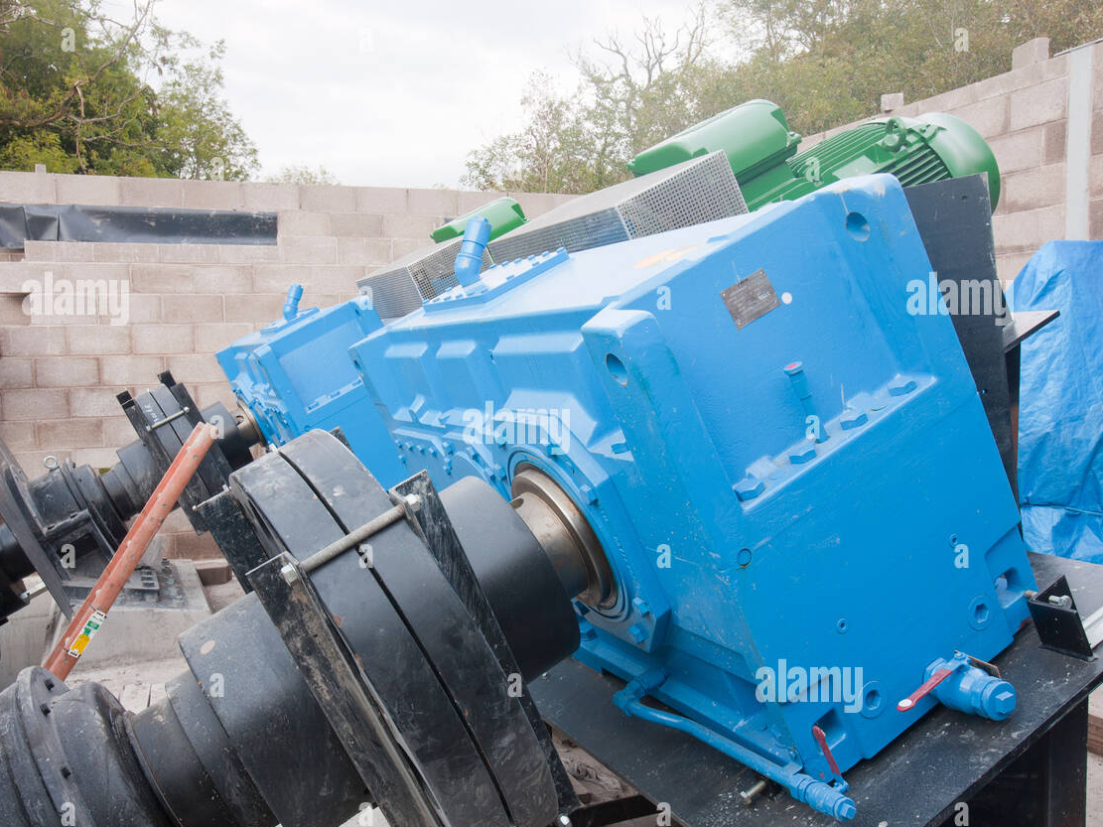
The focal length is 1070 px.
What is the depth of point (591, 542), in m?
2.253
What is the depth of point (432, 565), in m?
1.844
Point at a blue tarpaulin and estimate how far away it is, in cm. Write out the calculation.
Pixel: (1079, 400)
Endpoints: (1076, 558), (1079, 240)
Apparent span = sqrt((1079 - 1076)**2 + (558 - 240)**2) = 318 px
Actual span ~ 127.1 cm
Depth = focal length * actual span / apparent span = 1070 * 127.1 / 318 = 427.7 cm
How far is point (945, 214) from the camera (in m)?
2.433
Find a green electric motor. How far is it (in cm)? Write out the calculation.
Pixel: (830, 157)
Endpoints: (639, 154), (995, 159)
Apparent span = sqrt((995 - 639)**2 + (159 - 154)**2) = 356 px
Actual span ~ 111.7 cm
Depth = focal length * actual span / apparent span = 1070 * 111.7 / 356 = 335.7 cm
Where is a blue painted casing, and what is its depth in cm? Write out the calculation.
Pixel: (710, 460)
Endpoints: (310, 312), (1027, 609)
Apparent span = sqrt((1027 - 310)**2 + (609 - 312)**2) = 776 px
Actual span ~ 156.8 cm
Depth = focal length * actual span / apparent span = 1070 * 156.8 / 776 = 216.2 cm
